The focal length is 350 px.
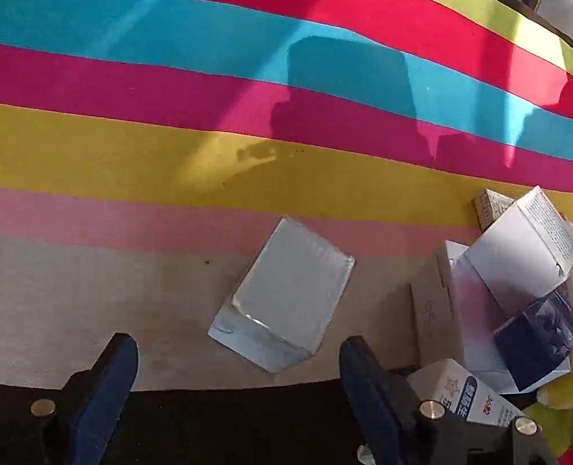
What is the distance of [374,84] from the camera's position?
226 millimetres

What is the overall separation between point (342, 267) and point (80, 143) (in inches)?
4.83

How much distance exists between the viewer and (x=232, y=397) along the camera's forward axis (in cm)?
11.8

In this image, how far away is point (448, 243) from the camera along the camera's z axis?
150mm

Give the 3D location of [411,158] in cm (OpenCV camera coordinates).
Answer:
(8.4, -4.9, 22.0)

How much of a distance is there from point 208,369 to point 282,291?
0.045 metres

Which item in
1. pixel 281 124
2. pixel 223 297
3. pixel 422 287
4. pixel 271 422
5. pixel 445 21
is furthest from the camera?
pixel 445 21

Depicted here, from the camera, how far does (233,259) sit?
148mm

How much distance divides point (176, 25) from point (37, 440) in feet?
0.692

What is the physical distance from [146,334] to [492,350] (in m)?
0.138

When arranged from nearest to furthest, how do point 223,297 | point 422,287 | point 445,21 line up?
point 223,297 < point 422,287 < point 445,21

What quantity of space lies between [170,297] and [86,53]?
0.451ft

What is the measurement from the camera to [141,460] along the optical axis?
0.093 meters

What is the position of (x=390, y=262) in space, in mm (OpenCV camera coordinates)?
(54, 14, 174)

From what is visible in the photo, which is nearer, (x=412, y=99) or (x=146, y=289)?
(x=146, y=289)

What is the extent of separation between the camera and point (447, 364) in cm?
11.0

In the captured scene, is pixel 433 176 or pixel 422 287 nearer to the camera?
pixel 422 287

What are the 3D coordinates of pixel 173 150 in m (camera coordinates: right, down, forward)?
(-0.053, -0.040, 0.157)

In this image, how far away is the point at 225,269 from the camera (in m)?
0.145

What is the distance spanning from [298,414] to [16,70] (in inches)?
8.01

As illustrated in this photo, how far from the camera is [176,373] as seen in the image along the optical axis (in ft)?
0.381

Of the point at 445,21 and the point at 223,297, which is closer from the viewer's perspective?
the point at 223,297

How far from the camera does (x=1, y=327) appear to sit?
0.093 m
